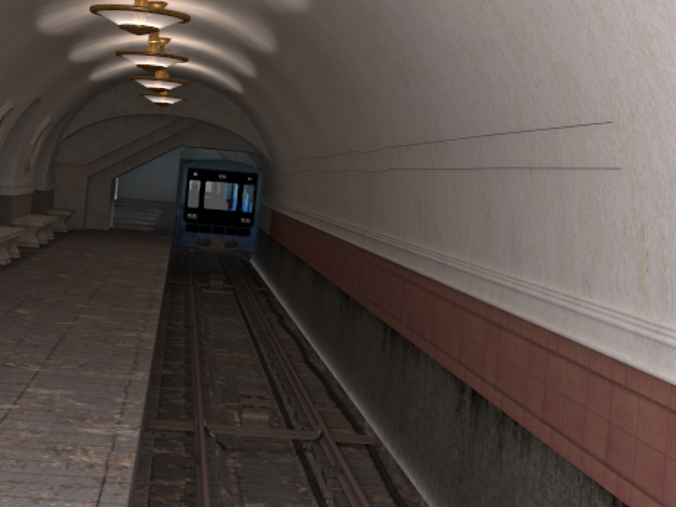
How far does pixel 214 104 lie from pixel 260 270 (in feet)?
21.9

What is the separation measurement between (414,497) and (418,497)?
131 mm

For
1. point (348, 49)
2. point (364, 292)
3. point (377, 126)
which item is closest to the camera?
point (348, 49)

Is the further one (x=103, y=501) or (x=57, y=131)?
(x=57, y=131)

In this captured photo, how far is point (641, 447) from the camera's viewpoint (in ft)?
21.1

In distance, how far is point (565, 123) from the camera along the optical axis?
7.38m

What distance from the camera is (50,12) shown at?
16.4m

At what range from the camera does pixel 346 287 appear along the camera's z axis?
57.5 ft

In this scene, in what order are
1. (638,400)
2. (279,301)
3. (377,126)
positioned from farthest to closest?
(279,301), (377,126), (638,400)

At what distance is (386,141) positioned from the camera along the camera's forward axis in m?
13.7

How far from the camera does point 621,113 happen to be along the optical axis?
6437 mm

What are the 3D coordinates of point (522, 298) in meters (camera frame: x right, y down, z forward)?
(1.21, 0.29, 8.68)

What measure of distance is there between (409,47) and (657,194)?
181 inches

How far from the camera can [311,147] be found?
70.3 feet

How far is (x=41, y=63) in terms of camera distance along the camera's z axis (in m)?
20.4

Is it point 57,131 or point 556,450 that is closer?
point 556,450

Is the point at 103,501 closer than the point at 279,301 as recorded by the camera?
Yes

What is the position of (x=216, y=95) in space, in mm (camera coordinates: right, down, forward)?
(-3011, -3900, 31903)

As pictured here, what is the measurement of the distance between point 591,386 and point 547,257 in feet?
3.78

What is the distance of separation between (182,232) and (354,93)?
2091 centimetres

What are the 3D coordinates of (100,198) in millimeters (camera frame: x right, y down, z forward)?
(-6291, -1453, 34145)

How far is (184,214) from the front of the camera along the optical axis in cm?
3486

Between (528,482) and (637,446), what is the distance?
2260 millimetres
